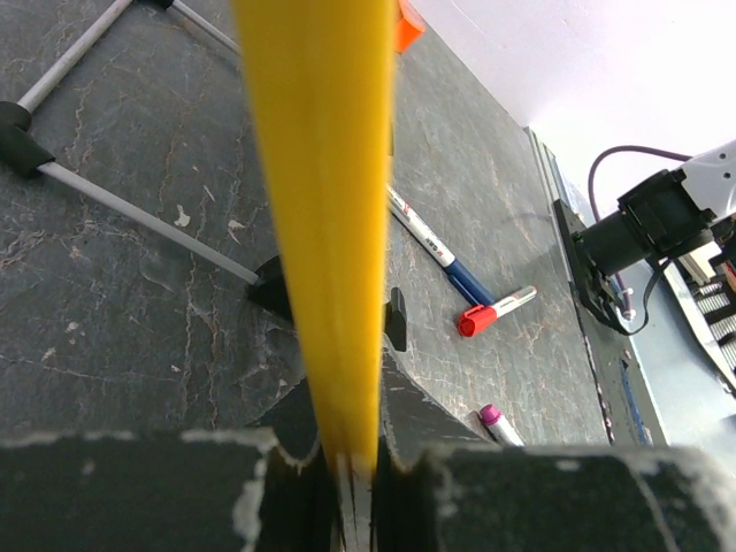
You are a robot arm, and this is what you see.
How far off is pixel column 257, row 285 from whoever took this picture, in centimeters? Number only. 19.9
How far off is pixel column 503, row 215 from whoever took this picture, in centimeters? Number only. 48.5
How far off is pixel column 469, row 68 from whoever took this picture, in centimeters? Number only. 75.4
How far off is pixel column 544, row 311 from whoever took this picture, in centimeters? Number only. 43.0
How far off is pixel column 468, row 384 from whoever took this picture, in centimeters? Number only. 28.4
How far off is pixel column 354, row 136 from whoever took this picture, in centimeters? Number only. 4.0
